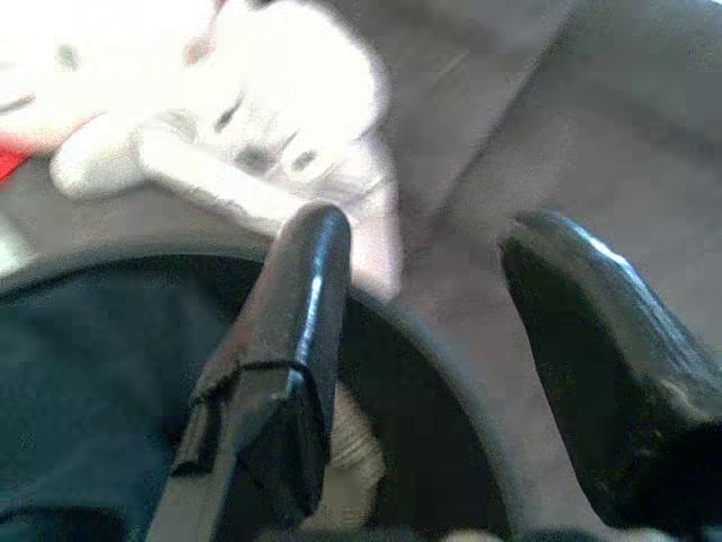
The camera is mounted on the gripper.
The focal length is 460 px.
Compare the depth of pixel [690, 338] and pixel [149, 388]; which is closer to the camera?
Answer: Pixel [690, 338].
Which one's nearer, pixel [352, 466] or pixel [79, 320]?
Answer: Pixel [79, 320].
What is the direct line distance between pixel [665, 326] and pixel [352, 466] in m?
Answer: ~0.27 meters.
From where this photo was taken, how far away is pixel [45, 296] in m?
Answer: ~0.23 meters.
